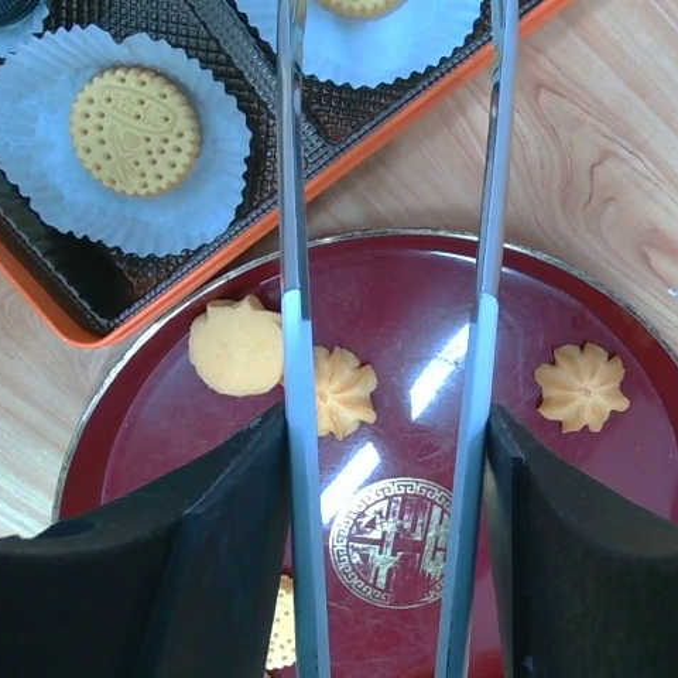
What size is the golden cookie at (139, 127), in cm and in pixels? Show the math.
Actual size ≈ 4.7 cm
Edge pixels: (92, 175), (178, 89)
Apparent size = √((178 − 92)² + (175 − 89)²) = 122 px
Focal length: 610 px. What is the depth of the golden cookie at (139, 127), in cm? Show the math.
Depth = focal length × actual size / apparent size = 610 × 4.7 / 122 = 23.5 cm
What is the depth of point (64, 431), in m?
0.270
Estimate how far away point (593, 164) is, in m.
0.263
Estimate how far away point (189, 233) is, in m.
0.238
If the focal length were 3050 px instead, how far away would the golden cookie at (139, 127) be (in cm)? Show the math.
Depth = focal length × actual size / apparent size = 3050 × 4.7 / 122 = 117.5 cm
